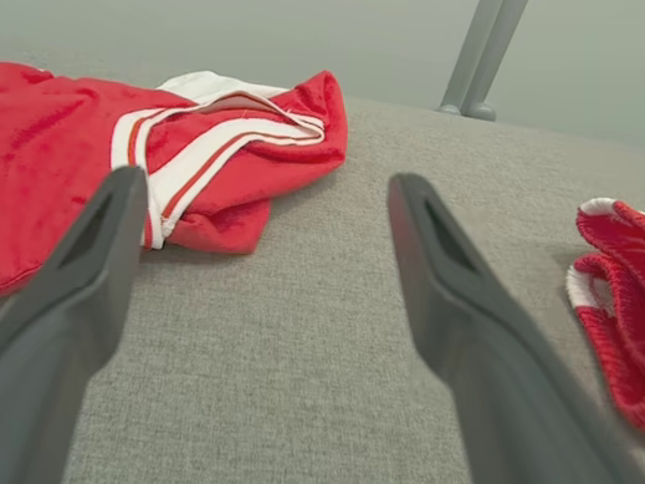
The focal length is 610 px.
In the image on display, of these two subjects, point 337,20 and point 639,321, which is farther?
point 337,20

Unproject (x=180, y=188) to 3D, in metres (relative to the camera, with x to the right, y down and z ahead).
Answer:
(-0.062, -0.023, 0.259)

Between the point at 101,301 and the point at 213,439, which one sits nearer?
the point at 101,301

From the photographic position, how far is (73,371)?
7.3 cm

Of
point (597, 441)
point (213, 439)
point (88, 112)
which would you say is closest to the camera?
point (597, 441)

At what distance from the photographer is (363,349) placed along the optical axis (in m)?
0.26

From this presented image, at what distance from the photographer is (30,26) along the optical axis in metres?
0.66

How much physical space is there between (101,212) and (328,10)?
66.6cm

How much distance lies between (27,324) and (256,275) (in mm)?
206

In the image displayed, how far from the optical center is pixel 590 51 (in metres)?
0.79

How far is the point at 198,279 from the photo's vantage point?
0.27 m

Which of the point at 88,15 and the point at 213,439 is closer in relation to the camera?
the point at 213,439

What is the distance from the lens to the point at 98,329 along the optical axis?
7.8 centimetres

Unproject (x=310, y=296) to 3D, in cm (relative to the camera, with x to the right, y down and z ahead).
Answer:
(-0.6, 2.3, 27.5)

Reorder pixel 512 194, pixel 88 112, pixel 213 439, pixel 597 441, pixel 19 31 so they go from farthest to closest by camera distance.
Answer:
1. pixel 19 31
2. pixel 512 194
3. pixel 88 112
4. pixel 213 439
5. pixel 597 441

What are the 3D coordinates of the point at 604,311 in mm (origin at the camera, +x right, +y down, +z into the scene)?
(130, 31, 305)

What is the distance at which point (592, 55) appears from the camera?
0.79 m

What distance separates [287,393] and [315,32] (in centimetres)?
56.8

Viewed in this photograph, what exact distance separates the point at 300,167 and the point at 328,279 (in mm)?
66

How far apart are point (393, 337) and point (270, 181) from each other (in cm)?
9.3

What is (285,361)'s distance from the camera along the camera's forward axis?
0.25 m

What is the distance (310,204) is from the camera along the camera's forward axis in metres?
0.33

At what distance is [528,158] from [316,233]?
203 millimetres
